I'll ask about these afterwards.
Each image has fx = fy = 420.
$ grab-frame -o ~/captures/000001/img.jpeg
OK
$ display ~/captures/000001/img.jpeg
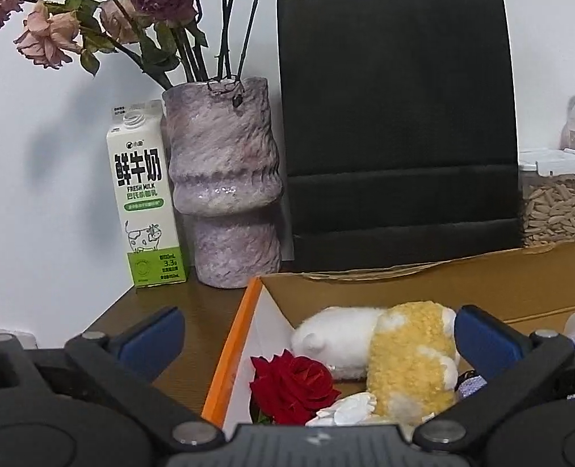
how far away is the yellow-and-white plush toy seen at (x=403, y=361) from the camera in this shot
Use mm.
235
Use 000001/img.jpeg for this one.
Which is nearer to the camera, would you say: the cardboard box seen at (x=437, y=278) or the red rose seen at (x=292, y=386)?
red rose
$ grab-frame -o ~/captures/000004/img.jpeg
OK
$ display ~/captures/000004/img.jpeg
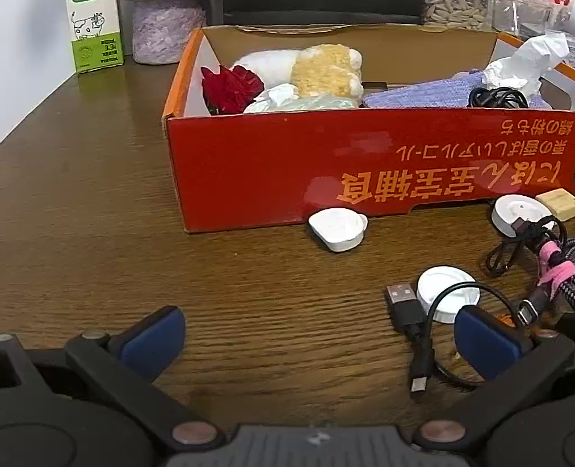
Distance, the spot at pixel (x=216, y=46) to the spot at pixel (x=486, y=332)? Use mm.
364
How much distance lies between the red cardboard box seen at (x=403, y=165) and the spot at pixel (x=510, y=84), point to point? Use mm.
122
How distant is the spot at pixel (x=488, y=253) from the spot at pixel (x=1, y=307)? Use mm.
275
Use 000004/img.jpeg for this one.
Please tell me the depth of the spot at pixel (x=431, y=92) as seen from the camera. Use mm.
300
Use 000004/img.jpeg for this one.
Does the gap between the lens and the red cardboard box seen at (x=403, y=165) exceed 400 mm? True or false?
false
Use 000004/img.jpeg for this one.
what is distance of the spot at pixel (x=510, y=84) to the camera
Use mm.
259
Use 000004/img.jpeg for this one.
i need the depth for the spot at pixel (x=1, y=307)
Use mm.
196
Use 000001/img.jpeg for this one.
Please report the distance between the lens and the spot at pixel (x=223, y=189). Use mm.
459
